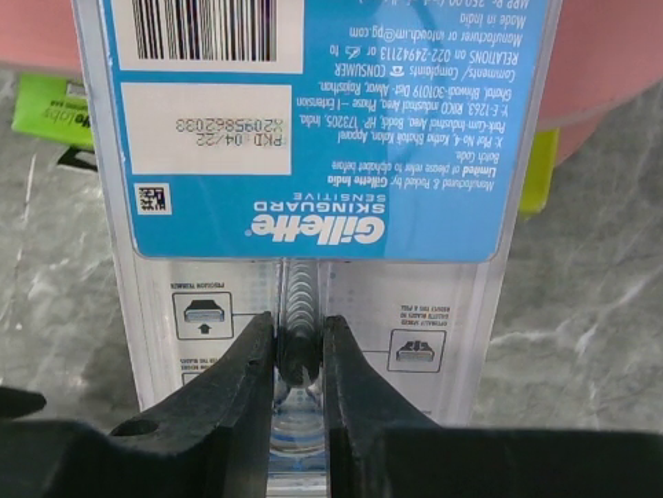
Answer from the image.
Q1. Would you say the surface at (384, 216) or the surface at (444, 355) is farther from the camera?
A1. The surface at (444, 355)

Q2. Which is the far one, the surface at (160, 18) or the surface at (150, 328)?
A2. The surface at (150, 328)

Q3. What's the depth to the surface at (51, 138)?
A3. 32.6 centimetres

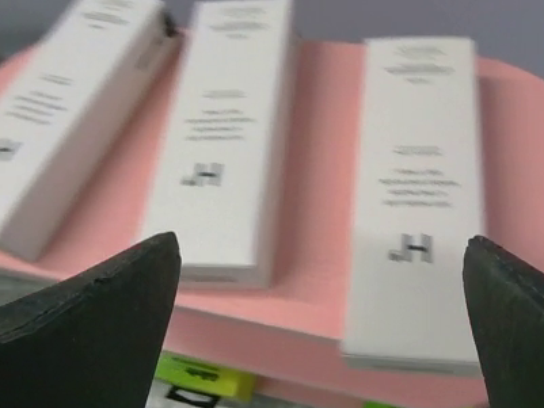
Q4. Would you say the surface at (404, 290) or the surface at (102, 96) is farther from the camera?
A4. The surface at (102, 96)

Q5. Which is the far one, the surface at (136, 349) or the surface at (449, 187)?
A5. The surface at (449, 187)

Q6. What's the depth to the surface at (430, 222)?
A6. 22.2 centimetres

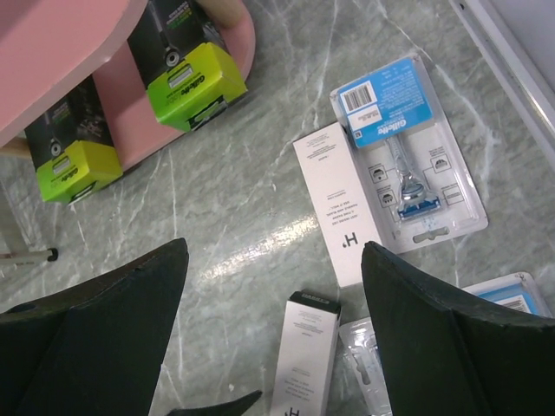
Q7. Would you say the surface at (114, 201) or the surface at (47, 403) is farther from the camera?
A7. The surface at (114, 201)

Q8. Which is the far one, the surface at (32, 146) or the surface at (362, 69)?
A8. The surface at (32, 146)

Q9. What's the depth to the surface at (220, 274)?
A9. 44.6 centimetres

